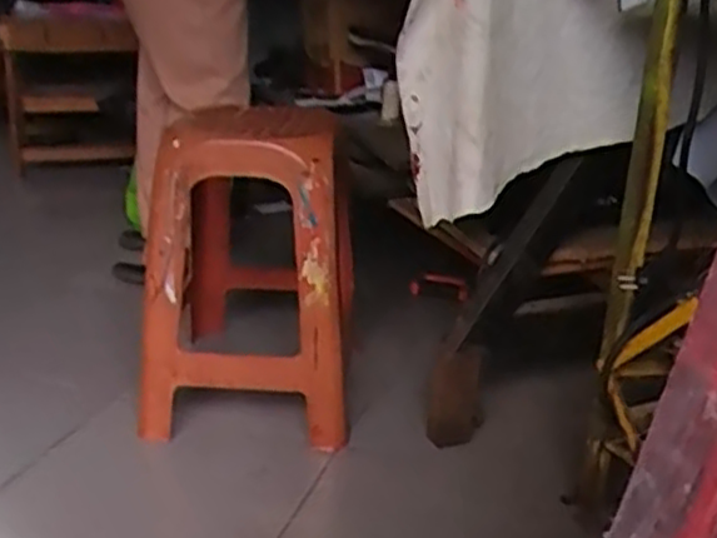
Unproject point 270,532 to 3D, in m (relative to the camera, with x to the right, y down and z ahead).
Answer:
(-0.114, 0.343, 1.098)

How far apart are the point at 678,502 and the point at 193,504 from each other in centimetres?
106.3

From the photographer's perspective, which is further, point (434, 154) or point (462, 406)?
point (462, 406)

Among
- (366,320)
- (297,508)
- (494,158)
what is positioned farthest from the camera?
(366,320)

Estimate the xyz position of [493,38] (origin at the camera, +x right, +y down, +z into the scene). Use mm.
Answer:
(165, -282, 1027)

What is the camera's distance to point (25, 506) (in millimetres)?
1194

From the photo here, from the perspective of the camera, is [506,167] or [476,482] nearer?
[506,167]

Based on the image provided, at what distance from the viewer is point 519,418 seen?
1.354 metres

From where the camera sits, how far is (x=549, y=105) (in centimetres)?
111.5

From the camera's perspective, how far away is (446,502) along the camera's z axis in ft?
4.238

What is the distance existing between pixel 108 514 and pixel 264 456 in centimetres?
24.2

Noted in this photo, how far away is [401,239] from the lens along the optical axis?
1.749m

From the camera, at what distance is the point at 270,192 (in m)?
2.644

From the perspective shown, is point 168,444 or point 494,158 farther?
point 168,444

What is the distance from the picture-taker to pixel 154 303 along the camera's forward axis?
1219 mm

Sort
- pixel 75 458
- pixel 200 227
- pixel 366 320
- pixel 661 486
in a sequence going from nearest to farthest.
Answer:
pixel 661 486
pixel 75 458
pixel 200 227
pixel 366 320

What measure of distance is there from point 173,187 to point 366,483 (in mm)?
510

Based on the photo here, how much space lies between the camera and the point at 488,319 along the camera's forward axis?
125.3 cm

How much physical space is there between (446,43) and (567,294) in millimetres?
479

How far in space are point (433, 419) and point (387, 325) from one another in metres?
0.489

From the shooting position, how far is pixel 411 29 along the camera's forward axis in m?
1.040

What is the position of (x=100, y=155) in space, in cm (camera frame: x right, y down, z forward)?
(-72.8, -32.0, 238.6)

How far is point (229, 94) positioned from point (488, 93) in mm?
1036
